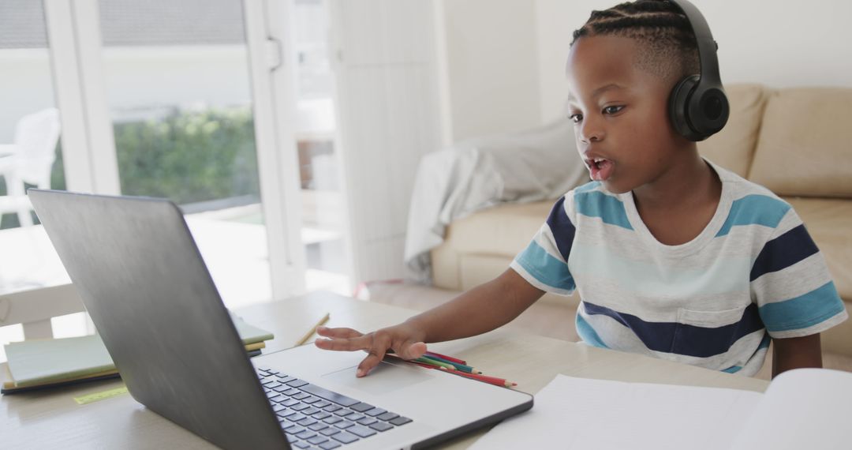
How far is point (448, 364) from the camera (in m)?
0.730
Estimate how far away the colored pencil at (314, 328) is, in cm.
93.1
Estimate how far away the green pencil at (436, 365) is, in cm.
73.5
